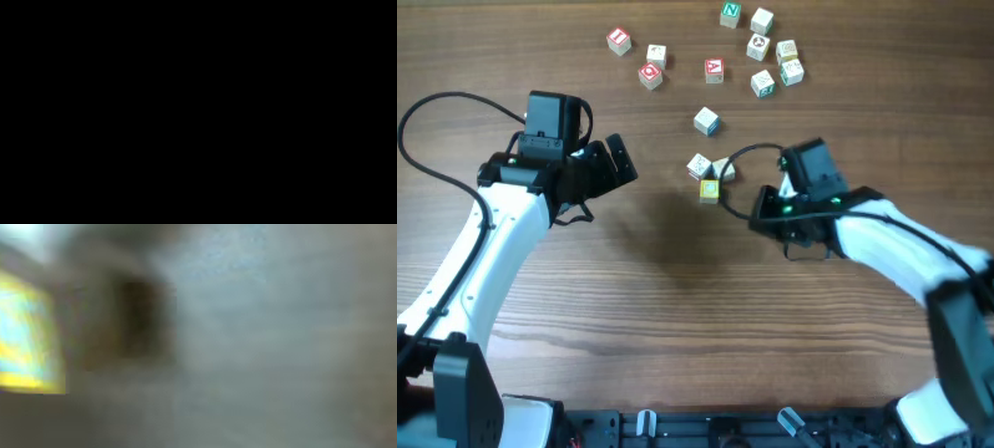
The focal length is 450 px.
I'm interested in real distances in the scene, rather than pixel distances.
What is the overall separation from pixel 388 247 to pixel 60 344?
8.9 centimetres

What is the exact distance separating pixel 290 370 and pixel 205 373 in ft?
0.088

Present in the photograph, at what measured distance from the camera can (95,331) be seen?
0.143 meters

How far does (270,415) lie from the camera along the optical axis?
0.116m

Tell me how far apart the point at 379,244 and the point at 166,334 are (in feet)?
0.215

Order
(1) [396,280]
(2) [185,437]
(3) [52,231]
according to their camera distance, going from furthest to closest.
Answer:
(2) [185,437] > (3) [52,231] > (1) [396,280]

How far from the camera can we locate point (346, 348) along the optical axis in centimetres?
9.9

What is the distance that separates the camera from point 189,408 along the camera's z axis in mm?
133

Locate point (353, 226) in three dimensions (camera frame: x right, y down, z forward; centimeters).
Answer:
(3.3, -2.3, 9.3)

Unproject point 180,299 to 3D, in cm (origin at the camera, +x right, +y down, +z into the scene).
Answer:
(-0.4, -1.0, 12.7)

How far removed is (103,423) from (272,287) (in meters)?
0.082

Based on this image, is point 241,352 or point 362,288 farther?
point 241,352

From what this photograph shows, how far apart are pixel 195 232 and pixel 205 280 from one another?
1.2cm

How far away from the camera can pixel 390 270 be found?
0.295 feet

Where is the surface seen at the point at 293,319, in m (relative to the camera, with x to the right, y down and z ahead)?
(0.023, -0.004, 0.106)

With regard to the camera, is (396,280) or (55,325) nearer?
(396,280)

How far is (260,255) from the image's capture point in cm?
10.9

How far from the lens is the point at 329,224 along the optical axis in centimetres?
9.6

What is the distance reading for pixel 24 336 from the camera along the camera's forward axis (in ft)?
0.405

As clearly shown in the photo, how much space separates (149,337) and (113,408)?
0.032 meters

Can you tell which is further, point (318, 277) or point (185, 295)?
point (185, 295)

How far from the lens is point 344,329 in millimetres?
99

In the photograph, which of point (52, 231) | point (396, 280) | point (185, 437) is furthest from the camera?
point (185, 437)
